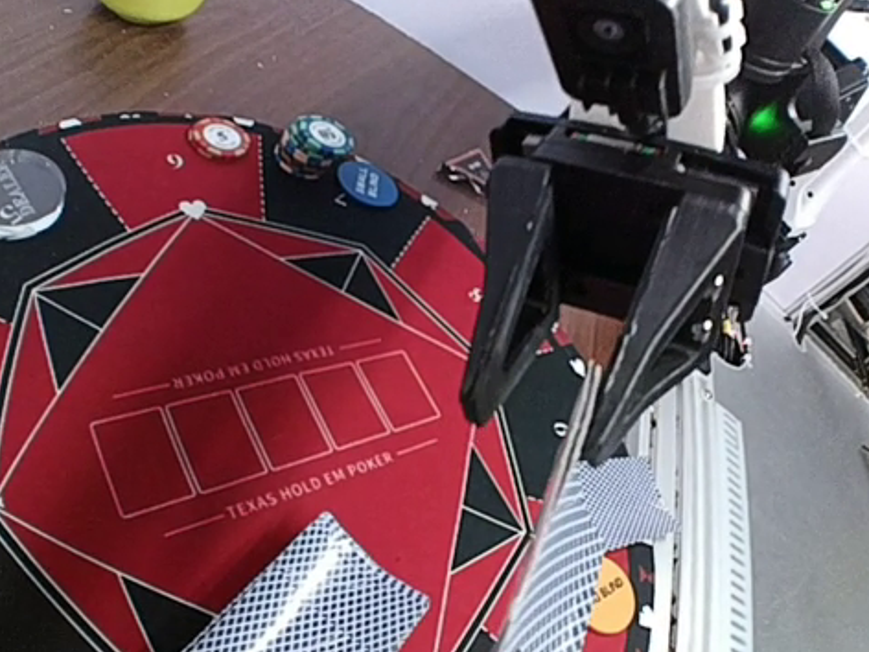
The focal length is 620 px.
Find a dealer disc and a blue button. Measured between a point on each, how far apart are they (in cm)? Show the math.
Dealer disc: at (13, 188), depth ~ 25.1 cm
Blue button: at (369, 186), depth ~ 42.5 cm
Gap in the image plane ~ 16.8 cm
Depth gap = 42.5 - 25.1 = 17.4 cm
Straight-line distance = sqrt(gap in the image plane**2 + depth gap**2) = sqrt(16.8**2 + 17.4**2) = 24.2 cm
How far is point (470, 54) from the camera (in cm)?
67.7
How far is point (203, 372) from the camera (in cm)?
27.8
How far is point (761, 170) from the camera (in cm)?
17.5
